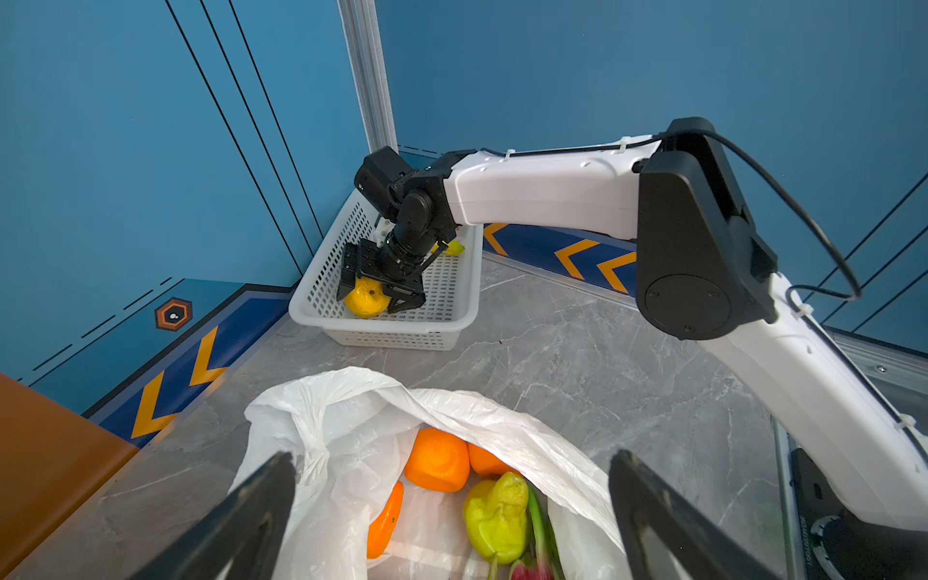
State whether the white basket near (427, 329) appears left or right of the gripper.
left
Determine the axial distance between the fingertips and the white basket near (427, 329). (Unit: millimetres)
284 millimetres
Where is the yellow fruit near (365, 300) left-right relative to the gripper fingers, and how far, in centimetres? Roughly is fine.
left 13 centimetres
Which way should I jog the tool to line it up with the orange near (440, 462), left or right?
left
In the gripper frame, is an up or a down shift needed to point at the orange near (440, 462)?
down
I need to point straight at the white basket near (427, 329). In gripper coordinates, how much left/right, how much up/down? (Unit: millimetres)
left 29 millimetres; down 145 millimetres
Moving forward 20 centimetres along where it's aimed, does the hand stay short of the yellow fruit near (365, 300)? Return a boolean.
true
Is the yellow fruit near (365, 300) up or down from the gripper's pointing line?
down
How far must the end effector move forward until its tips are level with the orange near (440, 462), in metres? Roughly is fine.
0.17 metres
